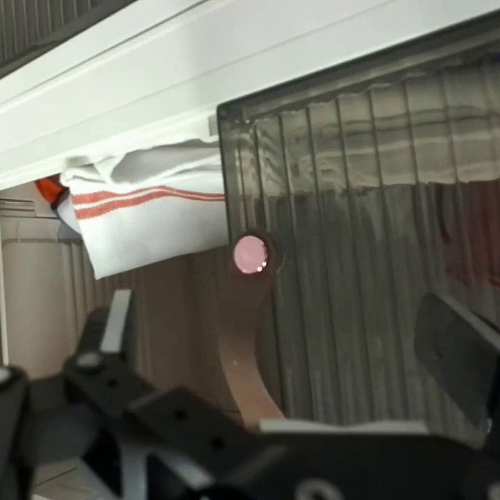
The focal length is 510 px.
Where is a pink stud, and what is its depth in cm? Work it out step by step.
Position in the image: (251, 251)
Opposite edges: (251, 235), (251, 273)
Size in pixels = 273 - 235 = 38 px
Physical size ≈ 1.5 cm
Distance from the camera = focal length * physical size / size in pixels = 510 * 1.5 / 38 = 20.1 cm
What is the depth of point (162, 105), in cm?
21.7
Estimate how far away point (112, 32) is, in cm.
22.7
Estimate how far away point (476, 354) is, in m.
0.13
